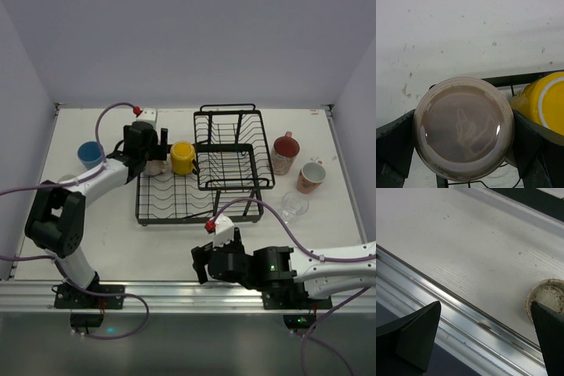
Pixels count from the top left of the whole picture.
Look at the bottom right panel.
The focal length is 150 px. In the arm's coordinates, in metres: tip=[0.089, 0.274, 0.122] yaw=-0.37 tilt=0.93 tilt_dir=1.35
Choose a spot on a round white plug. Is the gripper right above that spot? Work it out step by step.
Round white plug: pixel (553, 299)
Spot straight below the gripper: (499, 297)
Offset right in the image ≈ 0.086 m
Offset up in the image ≈ -0.002 m
Image right, in the arm's axes = (cos(yaw), sin(yaw)) = (cos(-0.37), sin(-0.37)) = (0.932, -0.362)
Image up, in the arm's axes = (-sin(yaw), cos(yaw)) = (0.362, 0.932)
Move = offset right × image right + offset up × image up = 0.086 × (0.932, -0.362) + (-0.002) × (0.362, 0.932) = (0.079, -0.033) m
New position = tip + move = (0.089, 0.274) + (0.079, -0.033) = (0.168, 0.241) m
Distance to move = √(0.079² + (-0.033)²) = 0.086 m
Lined up (within 0.02 m)? 0.086 ≥ 0.02, so no
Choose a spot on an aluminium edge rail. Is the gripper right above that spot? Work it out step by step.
Aluminium edge rail: pixel (456, 306)
Spot straight below the gripper: (499, 297)
Offset right in the image ≈ -0.074 m
Offset up in the image ≈ -0.014 m
Image right, in the arm's axes = (cos(yaw), sin(yaw)) = (cos(-0.37), sin(-0.37)) = (0.932, -0.362)
Image up, in the arm's axes = (-sin(yaw), cos(yaw)) = (0.362, 0.932)
Move = offset right × image right + offset up × image up = -0.074 × (0.932, -0.362) + (-0.014) × (0.362, 0.932) = (-0.074, 0.014) m
New position = tip + move = (0.089, 0.274) + (-0.074, 0.014) = (0.015, 0.288) m
Distance to move = √((-0.074)² + 0.014²) = 0.075 m
Lined up (within 0.02 m)? 0.075 ≥ 0.02, so no
